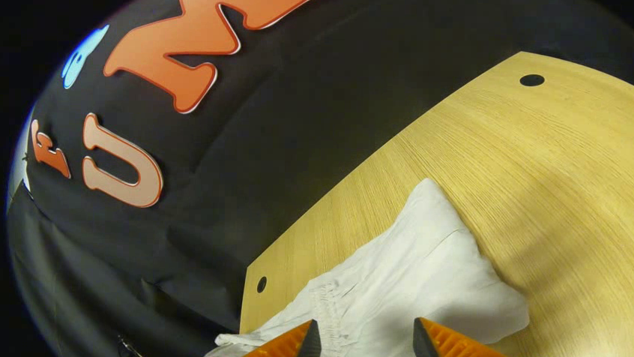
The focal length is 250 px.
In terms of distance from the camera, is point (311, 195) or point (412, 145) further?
point (311, 195)

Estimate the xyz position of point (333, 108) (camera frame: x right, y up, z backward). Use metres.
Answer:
(0.027, 0.159, -0.460)

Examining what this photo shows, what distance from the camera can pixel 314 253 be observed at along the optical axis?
19.55 inches

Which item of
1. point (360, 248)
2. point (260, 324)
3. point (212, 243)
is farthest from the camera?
point (212, 243)

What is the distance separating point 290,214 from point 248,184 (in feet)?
0.511

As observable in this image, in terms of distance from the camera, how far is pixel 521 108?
0.911 ft

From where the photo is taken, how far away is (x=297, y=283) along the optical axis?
0.475m

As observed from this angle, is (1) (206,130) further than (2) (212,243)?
No

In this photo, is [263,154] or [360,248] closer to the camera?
[360,248]

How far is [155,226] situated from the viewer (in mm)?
611

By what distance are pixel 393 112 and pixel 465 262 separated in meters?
0.391

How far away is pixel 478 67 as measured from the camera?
392mm

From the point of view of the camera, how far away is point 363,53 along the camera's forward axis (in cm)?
38.7

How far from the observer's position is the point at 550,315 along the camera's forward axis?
102mm

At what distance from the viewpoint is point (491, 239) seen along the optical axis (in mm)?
211

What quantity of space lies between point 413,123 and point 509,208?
33.7cm

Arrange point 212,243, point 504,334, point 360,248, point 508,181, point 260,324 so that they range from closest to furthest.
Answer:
point 504,334
point 508,181
point 360,248
point 260,324
point 212,243

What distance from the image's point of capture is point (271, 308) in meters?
0.500

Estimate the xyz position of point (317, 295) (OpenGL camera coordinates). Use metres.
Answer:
(-0.005, -0.194, -0.316)

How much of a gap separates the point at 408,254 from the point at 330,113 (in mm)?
345

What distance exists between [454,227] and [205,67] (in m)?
0.486

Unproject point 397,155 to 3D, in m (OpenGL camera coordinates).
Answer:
(0.164, 0.058, -0.476)

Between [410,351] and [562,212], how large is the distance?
0.767 ft
